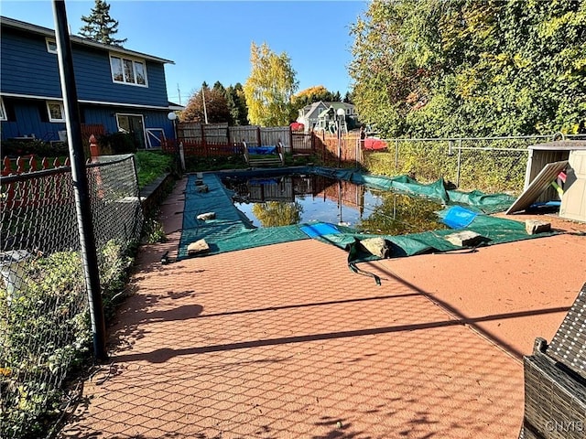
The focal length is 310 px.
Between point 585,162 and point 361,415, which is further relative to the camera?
point 585,162

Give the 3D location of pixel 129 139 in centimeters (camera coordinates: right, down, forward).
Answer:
(-768, -376, 1455)

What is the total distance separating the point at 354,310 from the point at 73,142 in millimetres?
2736

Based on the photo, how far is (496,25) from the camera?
925 centimetres

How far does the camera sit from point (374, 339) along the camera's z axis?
8.64 feet

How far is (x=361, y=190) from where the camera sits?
12.1 meters

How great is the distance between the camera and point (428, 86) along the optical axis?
41.6ft

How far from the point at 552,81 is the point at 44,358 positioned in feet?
36.7

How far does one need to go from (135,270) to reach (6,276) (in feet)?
6.05

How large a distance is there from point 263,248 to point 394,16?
13.4 meters

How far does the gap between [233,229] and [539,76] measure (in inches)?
353

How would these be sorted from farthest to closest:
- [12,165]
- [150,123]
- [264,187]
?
[150,123] > [264,187] > [12,165]

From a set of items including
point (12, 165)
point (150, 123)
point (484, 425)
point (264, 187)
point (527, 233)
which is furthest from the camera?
point (150, 123)

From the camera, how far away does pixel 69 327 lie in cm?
263

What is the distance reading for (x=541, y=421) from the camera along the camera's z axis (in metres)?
1.26

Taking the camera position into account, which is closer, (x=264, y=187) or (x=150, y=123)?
(x=264, y=187)

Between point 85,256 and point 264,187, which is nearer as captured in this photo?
point 85,256

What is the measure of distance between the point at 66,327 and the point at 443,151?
36.7 ft

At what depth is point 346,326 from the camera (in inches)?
111

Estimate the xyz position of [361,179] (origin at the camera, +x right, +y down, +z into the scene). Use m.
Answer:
(2.94, -1.72, 13.38)

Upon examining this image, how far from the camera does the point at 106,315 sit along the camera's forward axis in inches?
120

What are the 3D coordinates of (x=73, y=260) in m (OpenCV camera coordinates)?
(-2.41, 0.45, 3.40)

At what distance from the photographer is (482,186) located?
930cm
